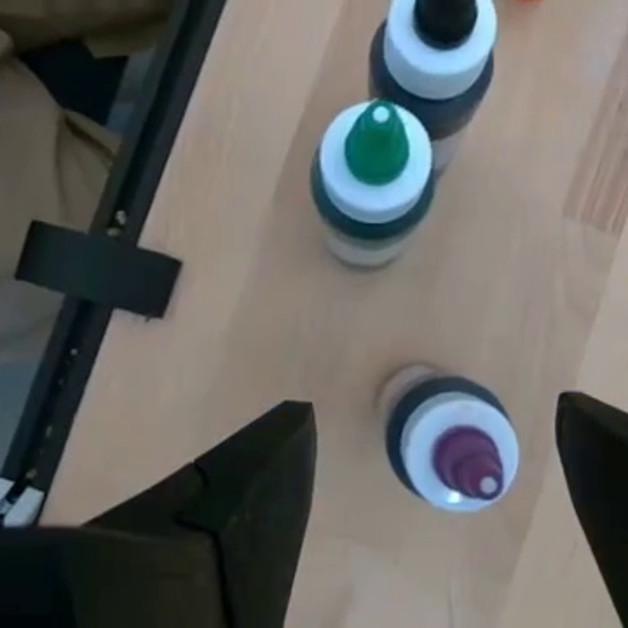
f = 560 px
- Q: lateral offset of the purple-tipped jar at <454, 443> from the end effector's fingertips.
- Approximately 0.5 cm to the right.
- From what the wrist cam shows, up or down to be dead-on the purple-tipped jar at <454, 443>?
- Go down to aim at the purple-tipped jar at <454, 443>.
